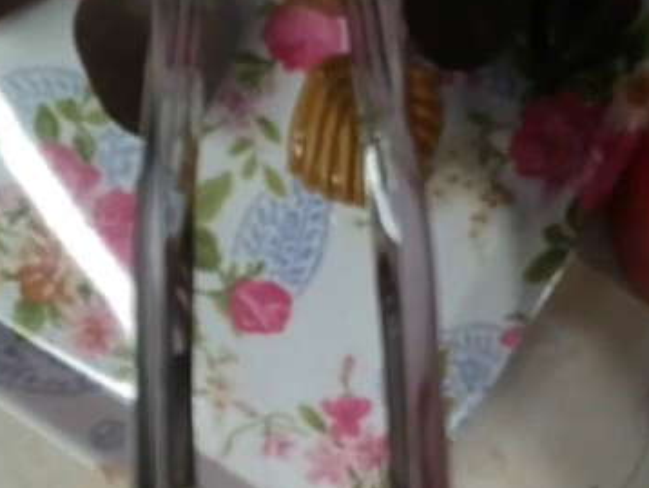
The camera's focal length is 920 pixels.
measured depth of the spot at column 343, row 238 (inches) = 7.1
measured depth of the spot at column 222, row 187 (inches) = 7.3
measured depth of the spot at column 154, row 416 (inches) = 3.4
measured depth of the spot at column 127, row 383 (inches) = 7.5
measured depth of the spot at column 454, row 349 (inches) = 6.8
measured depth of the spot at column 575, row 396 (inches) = 7.0
